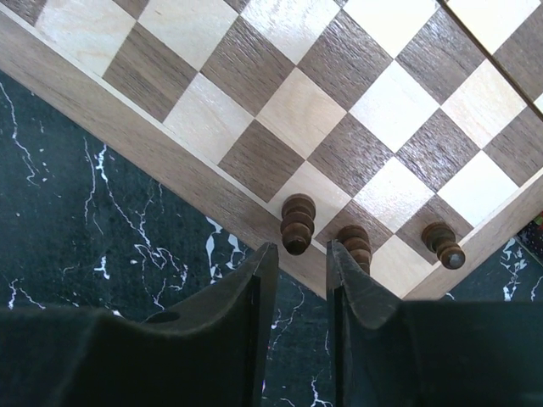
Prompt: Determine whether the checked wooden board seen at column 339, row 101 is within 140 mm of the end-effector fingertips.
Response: Yes.

